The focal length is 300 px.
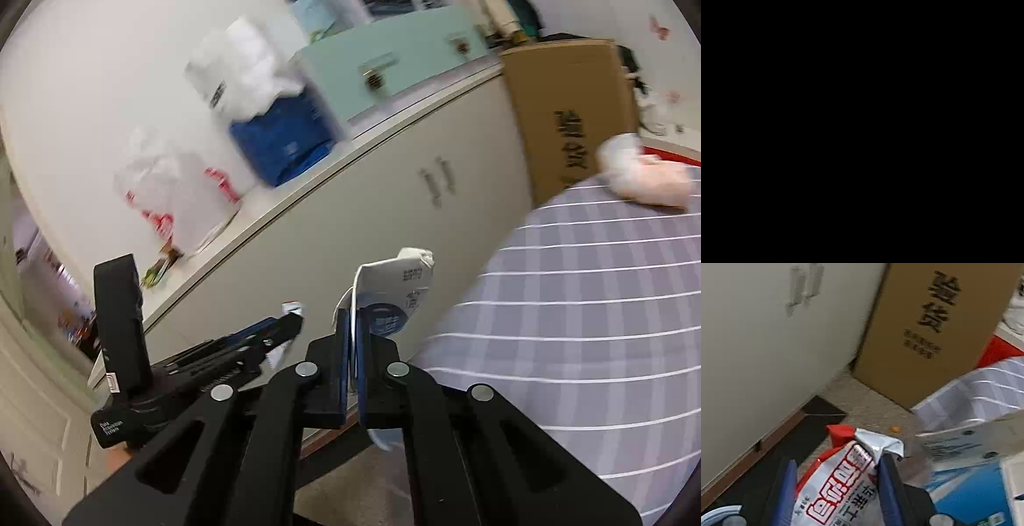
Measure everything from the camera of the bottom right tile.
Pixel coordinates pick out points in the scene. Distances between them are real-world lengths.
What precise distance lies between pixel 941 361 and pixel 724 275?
0.886 meters

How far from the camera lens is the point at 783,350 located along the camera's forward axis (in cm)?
76.3

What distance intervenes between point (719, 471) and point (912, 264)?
925 millimetres

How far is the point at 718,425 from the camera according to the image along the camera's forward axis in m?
0.666

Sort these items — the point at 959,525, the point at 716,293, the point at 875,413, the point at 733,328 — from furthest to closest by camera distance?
the point at 875,413 → the point at 733,328 → the point at 716,293 → the point at 959,525

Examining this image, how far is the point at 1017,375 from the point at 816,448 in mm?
817

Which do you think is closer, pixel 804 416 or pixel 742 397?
pixel 742 397

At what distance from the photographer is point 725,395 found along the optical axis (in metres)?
0.633

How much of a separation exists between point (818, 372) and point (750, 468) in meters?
0.406

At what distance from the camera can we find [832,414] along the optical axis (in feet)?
3.912

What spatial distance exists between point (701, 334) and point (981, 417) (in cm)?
45.4

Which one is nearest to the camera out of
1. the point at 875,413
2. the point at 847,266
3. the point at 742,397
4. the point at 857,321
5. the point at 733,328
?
the point at 733,328

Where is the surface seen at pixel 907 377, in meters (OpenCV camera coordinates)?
(0.186, -0.069, 1.253)

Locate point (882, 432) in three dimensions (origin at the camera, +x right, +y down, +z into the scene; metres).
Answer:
(0.081, 0.150, 1.207)

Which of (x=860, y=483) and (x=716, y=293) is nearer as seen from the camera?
(x=860, y=483)

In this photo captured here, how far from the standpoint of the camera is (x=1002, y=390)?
32.7 cm

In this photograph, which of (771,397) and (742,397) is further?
(771,397)

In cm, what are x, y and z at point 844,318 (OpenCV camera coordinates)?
(-5.9, -25.6, 100.7)

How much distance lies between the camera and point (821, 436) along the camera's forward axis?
3.620 feet

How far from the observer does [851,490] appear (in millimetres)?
121

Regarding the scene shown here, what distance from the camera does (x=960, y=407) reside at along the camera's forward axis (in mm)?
314

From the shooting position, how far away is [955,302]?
1001 mm

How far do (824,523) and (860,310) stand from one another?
1.045 metres
